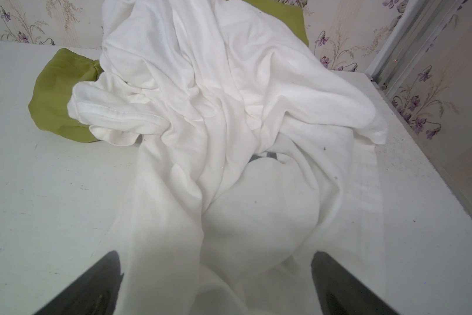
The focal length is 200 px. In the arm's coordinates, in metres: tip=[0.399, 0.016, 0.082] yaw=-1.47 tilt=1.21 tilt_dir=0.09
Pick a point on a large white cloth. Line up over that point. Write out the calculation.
Large white cloth: pixel (211, 82)
Going straight down, the gripper lands at: (210, 286)
Error right in the image ≈ 0.000 m
Error up in the image ≈ 0.160 m
Image right, in the arm's axes = (cos(yaw), sin(yaw)) = (cos(-1.47), sin(-1.47)) = (0.101, -0.995)
Image up, in the arm's axes = (-sin(yaw), cos(yaw)) = (0.995, 0.101)
Move = error right × image right + error up × image up = 0.000 × (0.101, -0.995) + 0.160 × (0.995, 0.101) = (0.159, 0.016) m
New position = tip + move = (0.399, 0.016) + (0.159, 0.016) = (0.558, 0.032) m
Distance to move = √(0.159² + 0.016²) = 0.160 m
Lined up before moving (within 0.02 m)? 0.160 ≥ 0.02, so no
